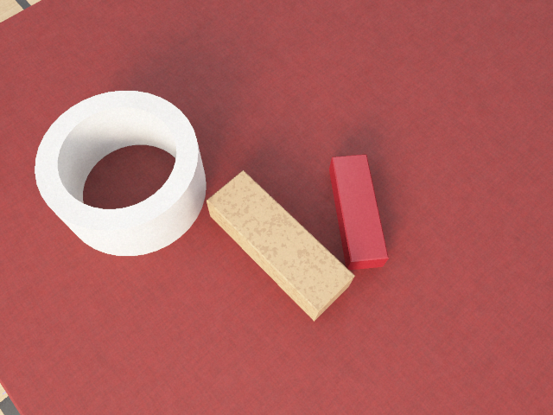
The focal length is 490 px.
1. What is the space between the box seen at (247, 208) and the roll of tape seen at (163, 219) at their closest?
9mm
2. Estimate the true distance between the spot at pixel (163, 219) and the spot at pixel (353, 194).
130mm
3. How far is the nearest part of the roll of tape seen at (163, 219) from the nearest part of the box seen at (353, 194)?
93mm
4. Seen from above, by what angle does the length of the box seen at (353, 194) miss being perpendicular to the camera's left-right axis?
9 degrees
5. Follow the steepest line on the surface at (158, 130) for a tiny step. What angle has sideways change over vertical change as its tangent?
0 degrees
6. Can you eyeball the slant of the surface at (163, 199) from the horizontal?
0 degrees
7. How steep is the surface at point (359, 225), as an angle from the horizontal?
0 degrees
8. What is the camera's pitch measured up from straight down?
24 degrees
